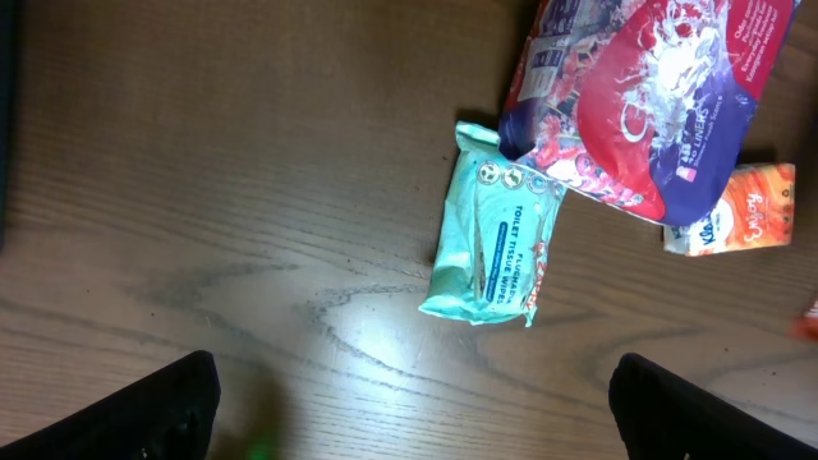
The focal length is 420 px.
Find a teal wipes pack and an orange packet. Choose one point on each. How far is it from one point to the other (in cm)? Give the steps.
Teal wipes pack: at (504, 199), depth ~ 24.7 cm
Orange packet: at (748, 222), depth ~ 26.0 cm
Difference across the image ~ 15.9 cm
Depth difference = 26.0 - 24.7 = 1.3 cm
Total distance = sqrt(difference across the image**2 + depth difference**2) = sqrt(15.9**2 + 1.3**2) = 16.0 cm
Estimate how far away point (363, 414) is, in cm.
31.6
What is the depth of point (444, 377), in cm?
31.2
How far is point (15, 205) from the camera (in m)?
0.262
